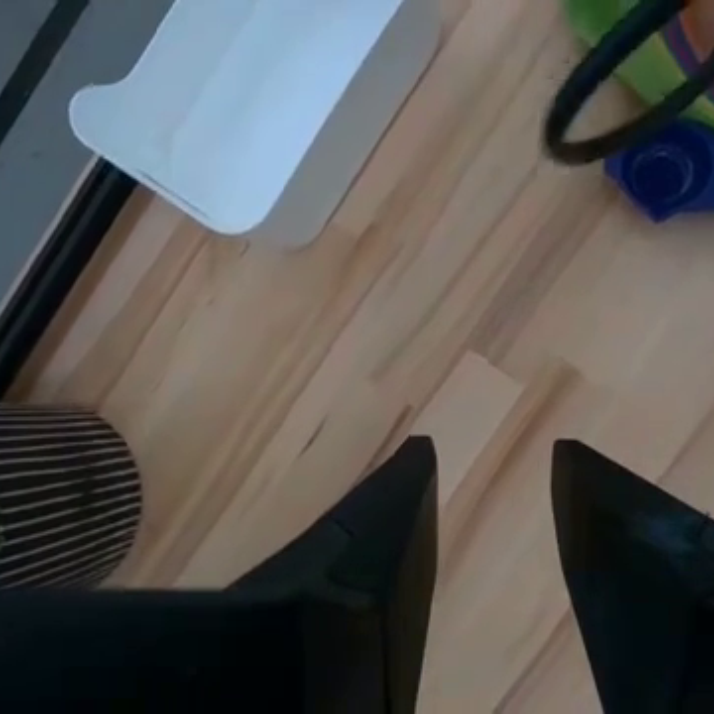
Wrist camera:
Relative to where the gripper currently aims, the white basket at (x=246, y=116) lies 14.2 centimeters to the left and 6.4 centimeters up.
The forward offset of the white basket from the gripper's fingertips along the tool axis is 35.2 centimeters.
